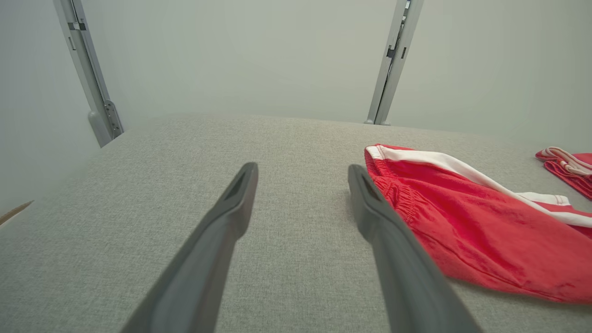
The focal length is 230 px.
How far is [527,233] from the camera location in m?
0.21

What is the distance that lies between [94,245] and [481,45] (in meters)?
1.06

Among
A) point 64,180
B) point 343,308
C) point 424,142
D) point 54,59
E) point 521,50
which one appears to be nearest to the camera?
point 343,308

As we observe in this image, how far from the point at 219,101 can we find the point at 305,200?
69.5 centimetres

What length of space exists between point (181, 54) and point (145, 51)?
119 millimetres

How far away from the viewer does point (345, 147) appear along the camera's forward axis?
1.247 feet

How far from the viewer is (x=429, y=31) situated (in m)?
0.71

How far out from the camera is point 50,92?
1.838 ft

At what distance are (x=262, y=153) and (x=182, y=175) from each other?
0.11 metres

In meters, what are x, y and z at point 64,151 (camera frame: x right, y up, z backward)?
(-0.657, 0.021, -0.615)

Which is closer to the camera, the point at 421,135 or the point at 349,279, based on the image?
the point at 349,279

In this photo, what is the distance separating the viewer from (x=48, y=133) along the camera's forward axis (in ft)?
1.85

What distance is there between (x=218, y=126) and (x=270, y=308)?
1.076 feet

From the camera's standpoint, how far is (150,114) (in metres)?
0.86

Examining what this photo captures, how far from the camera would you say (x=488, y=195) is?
0.24 meters

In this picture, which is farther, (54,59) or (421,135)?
(54,59)

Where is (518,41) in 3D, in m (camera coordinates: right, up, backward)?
(0.741, 0.393, -0.711)

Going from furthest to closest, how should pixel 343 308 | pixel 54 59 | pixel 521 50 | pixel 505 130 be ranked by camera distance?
pixel 505 130 > pixel 521 50 > pixel 54 59 > pixel 343 308

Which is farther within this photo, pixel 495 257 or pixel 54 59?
pixel 54 59

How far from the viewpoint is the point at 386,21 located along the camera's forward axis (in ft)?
2.31

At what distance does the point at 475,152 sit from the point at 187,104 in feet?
2.89

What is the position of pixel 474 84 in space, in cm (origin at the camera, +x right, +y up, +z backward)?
(64.1, 26.9, -79.3)

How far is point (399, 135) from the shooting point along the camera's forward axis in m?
0.46
